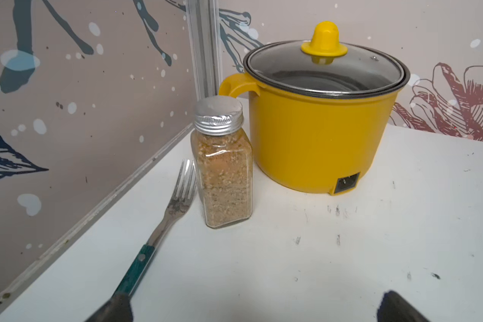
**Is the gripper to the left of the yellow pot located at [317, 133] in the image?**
yes

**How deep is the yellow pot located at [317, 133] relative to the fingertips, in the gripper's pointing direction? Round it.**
approximately 6 in

